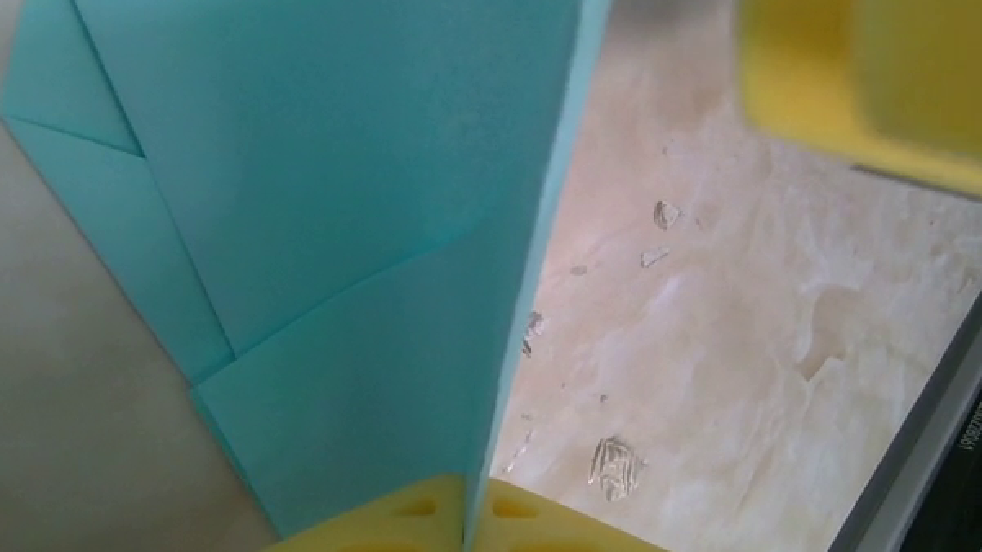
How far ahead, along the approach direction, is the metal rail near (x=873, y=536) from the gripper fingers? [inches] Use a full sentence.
Moving straight along its axis, the tool tip reaches the level of the metal rail near (x=873, y=536) after 4 inches.
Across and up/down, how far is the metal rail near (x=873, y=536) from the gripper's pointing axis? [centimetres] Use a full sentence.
The alignment correction needed for the metal rail near (x=873, y=536) in the gripper's own frame is 16 centimetres right and 13 centimetres down.
